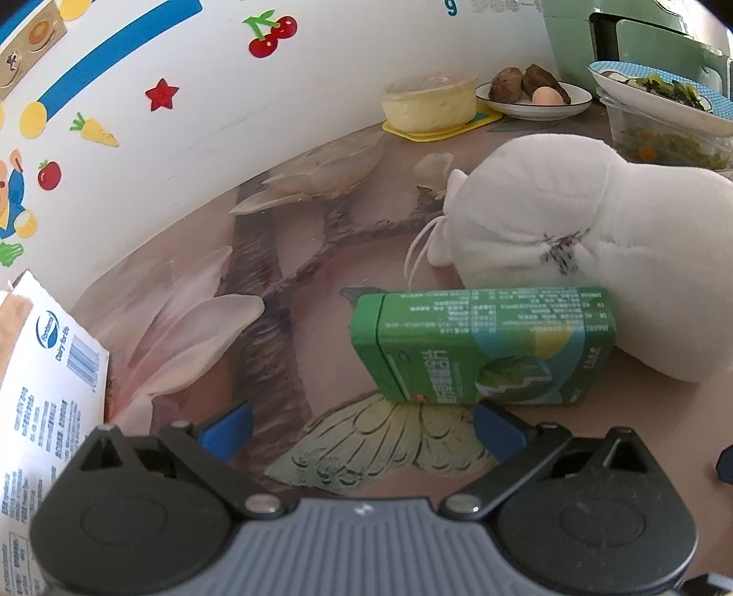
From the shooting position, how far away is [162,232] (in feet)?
1.532

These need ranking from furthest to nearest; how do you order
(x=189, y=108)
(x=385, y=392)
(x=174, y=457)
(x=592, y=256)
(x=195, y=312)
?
1. (x=189, y=108)
2. (x=195, y=312)
3. (x=385, y=392)
4. (x=592, y=256)
5. (x=174, y=457)

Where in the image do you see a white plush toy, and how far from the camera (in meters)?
[572,247], 0.112 meters

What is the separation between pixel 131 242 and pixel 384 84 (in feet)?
1.652

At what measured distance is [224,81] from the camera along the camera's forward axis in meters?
0.381

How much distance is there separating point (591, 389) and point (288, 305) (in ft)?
0.672

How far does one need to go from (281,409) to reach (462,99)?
0.380 meters

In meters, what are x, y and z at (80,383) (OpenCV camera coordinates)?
(-0.247, 0.053, 0.217)

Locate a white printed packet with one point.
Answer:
[41, 389]

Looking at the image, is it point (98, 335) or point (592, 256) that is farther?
point (98, 335)

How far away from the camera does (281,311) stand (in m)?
0.246

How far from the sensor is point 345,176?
36.4 centimetres

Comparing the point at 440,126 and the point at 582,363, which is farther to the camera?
the point at 440,126

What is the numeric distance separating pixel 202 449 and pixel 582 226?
0.149 m

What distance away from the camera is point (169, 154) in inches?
16.74

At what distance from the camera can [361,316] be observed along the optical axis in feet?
0.431

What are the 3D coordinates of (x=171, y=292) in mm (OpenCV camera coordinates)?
(-206, -32, 324)

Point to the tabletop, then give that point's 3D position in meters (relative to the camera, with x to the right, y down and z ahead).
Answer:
(283,256), at (-0.071, -0.058, 0.293)

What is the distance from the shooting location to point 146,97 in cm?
35.1

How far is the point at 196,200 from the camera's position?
0.489 meters
